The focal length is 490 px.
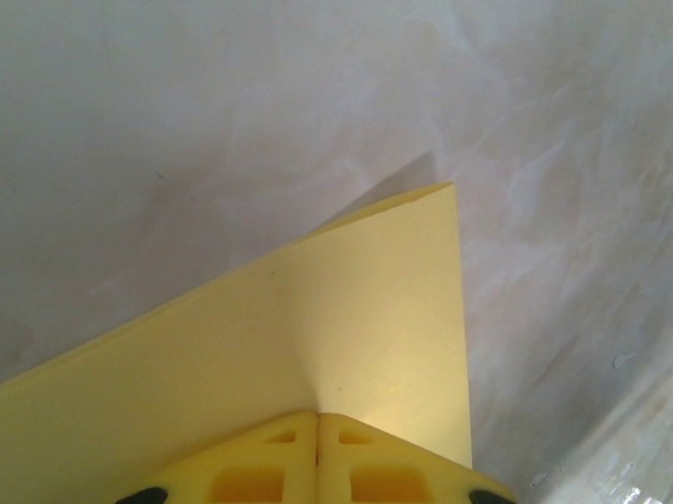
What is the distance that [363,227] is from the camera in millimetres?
88

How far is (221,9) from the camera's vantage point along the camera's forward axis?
63 mm

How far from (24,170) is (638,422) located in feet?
0.79

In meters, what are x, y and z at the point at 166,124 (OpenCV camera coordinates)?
(-0.022, -0.017, 0.063)

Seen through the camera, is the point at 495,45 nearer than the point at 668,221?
Yes

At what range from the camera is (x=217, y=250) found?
0.07 m

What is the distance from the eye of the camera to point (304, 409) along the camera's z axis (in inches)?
3.54

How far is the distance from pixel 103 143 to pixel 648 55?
0.457 ft

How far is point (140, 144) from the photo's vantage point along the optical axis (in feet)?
0.20

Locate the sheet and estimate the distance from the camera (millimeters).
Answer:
(298, 330), 84 millimeters

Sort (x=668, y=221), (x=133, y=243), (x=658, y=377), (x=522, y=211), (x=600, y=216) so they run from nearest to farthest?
(x=133, y=243), (x=522, y=211), (x=600, y=216), (x=668, y=221), (x=658, y=377)

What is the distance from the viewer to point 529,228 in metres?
0.12

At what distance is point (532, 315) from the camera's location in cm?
13.2

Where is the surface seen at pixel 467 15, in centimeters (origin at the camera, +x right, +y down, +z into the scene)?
(2.4, -4.3, 9.0)

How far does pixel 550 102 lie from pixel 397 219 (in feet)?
0.17

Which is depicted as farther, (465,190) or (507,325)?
(507,325)

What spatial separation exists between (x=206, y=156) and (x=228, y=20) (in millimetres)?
18

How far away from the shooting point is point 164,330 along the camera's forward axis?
7.0 centimetres
